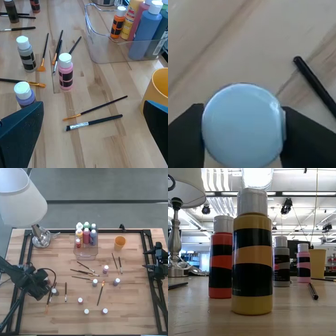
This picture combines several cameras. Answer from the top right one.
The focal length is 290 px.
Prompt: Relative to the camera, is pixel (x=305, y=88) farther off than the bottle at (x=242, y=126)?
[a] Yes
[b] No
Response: [a] Yes

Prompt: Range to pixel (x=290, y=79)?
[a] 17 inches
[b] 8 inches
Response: [b] 8 inches

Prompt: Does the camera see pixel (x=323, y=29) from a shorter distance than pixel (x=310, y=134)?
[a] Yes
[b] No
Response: [b] No

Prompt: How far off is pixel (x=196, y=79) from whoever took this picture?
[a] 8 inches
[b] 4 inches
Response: [a] 8 inches

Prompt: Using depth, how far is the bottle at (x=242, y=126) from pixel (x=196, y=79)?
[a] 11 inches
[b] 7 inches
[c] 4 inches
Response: [c] 4 inches

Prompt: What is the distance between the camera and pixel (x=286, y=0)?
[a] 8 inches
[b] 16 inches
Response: [a] 8 inches

